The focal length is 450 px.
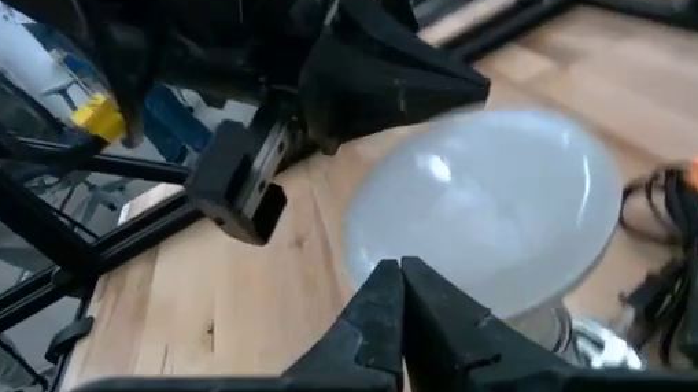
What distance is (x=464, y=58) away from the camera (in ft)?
1.857

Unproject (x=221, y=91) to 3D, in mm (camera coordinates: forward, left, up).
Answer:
(213, 60, 49)

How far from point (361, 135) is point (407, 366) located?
0.147 metres

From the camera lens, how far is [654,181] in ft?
1.027

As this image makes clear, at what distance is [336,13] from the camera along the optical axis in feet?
0.649

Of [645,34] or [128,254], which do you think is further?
[128,254]

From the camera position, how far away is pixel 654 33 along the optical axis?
0.446 meters

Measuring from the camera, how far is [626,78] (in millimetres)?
414

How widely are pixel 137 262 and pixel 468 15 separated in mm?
577

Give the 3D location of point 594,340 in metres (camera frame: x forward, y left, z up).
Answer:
(0.250, -0.141, -0.083)

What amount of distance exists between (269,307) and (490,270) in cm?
31.1

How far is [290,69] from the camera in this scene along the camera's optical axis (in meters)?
0.189

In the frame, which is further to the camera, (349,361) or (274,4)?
(274,4)

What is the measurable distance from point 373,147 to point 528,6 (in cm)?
28.6

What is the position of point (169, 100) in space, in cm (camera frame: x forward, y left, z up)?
(249.0, 98.6, 52.3)

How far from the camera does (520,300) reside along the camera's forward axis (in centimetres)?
11.6

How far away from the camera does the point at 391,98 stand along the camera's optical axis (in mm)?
198

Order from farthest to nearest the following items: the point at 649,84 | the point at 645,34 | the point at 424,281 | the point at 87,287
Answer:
1. the point at 87,287
2. the point at 645,34
3. the point at 649,84
4. the point at 424,281

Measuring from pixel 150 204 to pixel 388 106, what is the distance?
1.869ft

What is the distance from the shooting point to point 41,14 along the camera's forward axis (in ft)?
0.593

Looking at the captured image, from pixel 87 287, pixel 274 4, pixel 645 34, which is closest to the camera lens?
pixel 274 4

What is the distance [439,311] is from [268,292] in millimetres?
362

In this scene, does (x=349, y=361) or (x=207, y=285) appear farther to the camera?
(x=207, y=285)
